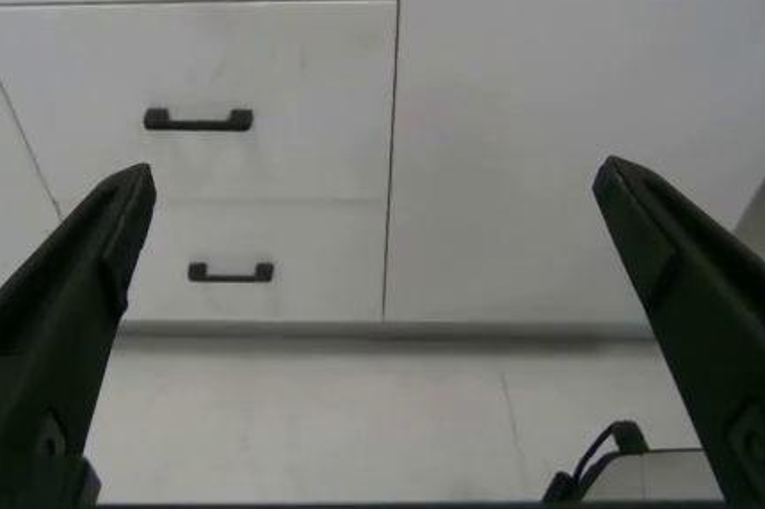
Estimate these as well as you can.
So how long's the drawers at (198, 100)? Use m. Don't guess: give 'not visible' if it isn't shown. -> 0.363 m
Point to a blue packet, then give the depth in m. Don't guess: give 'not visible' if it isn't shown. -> not visible
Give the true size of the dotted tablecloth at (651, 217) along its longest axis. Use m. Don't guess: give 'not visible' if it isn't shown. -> not visible
